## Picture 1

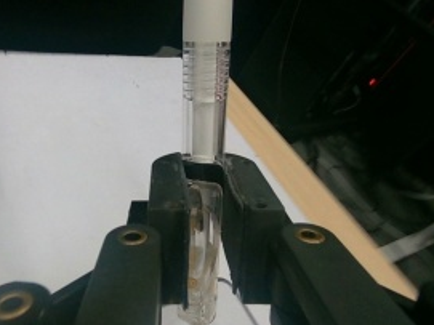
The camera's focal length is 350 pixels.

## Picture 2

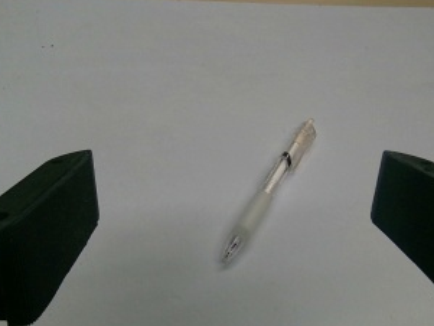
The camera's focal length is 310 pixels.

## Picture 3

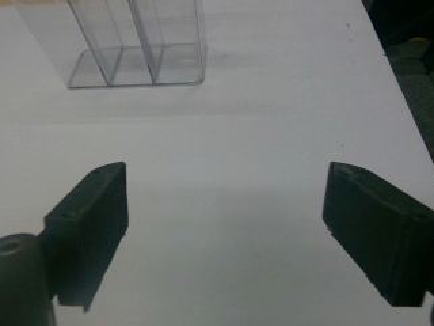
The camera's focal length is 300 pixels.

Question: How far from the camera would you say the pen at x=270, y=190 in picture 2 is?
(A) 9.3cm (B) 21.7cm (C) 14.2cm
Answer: (B)

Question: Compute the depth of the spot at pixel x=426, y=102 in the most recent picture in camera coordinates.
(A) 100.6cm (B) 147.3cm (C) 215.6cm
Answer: (A)

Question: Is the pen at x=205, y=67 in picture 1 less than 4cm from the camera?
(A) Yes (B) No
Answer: (B)

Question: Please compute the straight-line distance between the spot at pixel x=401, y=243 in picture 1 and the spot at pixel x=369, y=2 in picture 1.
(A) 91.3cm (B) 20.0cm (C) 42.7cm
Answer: (A)

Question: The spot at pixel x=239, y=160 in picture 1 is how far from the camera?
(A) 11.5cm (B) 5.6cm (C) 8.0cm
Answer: (A)

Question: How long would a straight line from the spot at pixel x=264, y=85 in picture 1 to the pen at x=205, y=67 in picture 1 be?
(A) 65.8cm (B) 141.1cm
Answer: (B)

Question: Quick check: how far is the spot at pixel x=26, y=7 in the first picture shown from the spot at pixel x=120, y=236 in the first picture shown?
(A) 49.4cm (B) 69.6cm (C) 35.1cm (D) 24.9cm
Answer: (A)

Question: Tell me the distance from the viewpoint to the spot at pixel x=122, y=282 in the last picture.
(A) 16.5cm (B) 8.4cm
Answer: (A)

